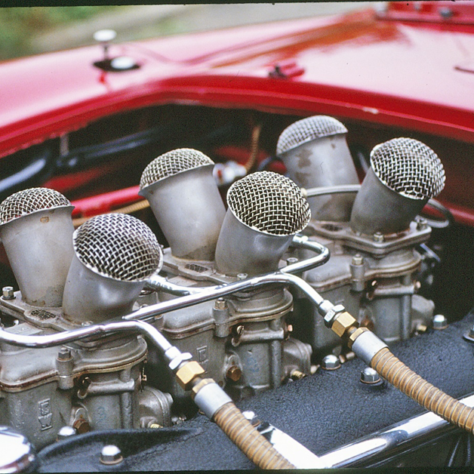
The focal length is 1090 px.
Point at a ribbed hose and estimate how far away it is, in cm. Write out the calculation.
Position in the image: (249, 438)
Edge pixels: (217, 410), (295, 468)
Size in pixels = √((295 − 217)² + (468 − 410)²) = 97 px
True size ≈ 8.4 cm
Depth = focal length × true size / size in pixels = 1090 × 8.4 / 97 = 94.4 cm
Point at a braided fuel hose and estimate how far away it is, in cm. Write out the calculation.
Position in the image: (229, 417)
Edge pixels: (166, 352), (278, 467)
Size in pixels = √((278 − 166)² + (467 − 352)²) = 161 px
True size ≈ 14.0 cm
Depth = focal length × true size / size in pixels = 1090 × 14.0 / 161 = 94.8 cm
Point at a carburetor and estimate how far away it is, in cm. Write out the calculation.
Position in the image: (56, 308)
Edge pixels: (40, 446), (67, 201)
Size in pixels = √((67 − 40)² + (446 − 201)²) = 246 px
True size ≈ 23.2 cm
Depth = focal length × true size / size in pixels = 1090 × 23.2 / 246 = 102.8 cm
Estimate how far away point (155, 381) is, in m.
1.134
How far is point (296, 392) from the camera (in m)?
1.124
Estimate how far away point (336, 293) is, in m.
1.227
